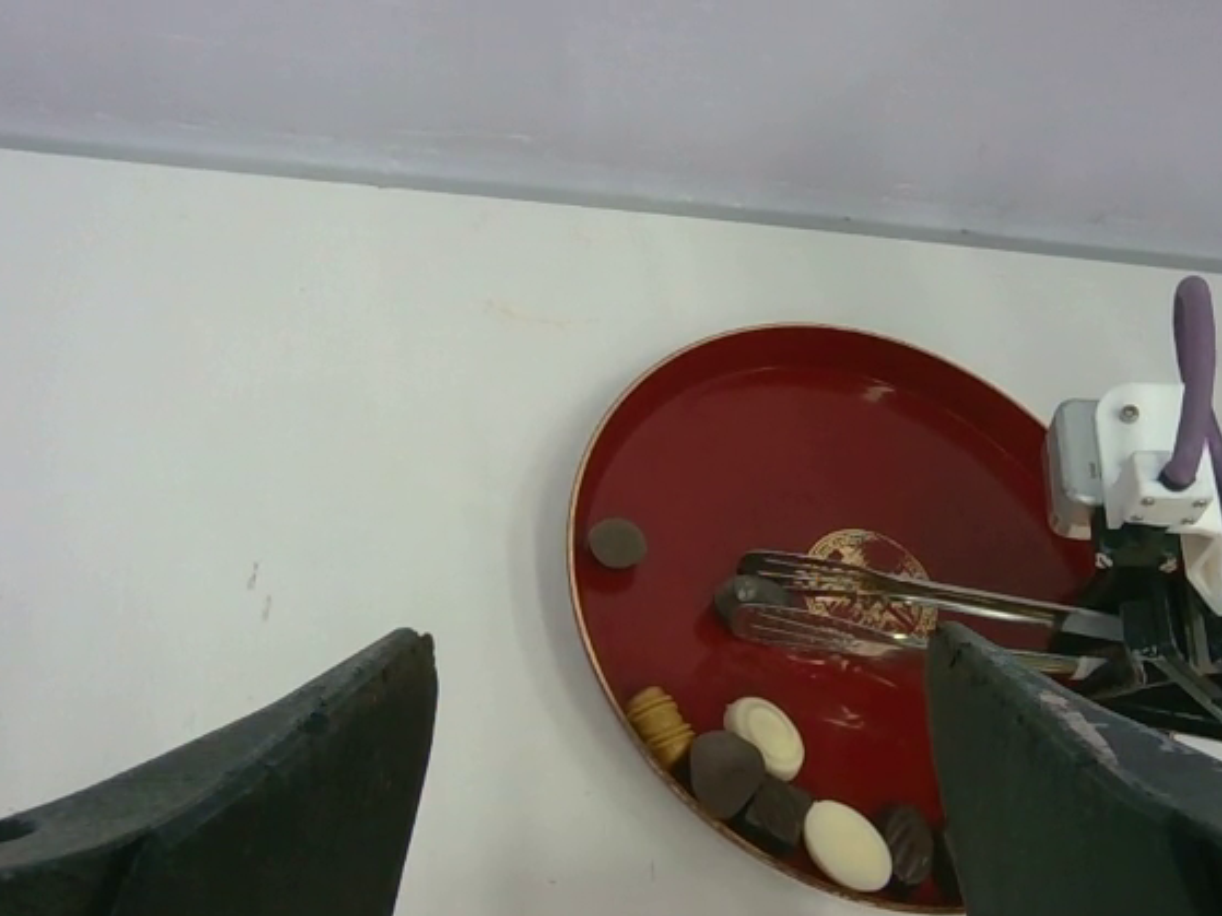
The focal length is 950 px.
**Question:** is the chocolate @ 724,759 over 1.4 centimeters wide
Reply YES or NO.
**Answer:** YES

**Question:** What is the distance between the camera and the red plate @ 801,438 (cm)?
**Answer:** 49.4 centimeters

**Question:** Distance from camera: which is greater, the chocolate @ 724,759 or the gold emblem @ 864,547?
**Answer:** The gold emblem

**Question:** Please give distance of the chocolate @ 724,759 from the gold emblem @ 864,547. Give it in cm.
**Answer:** 14.7 centimeters

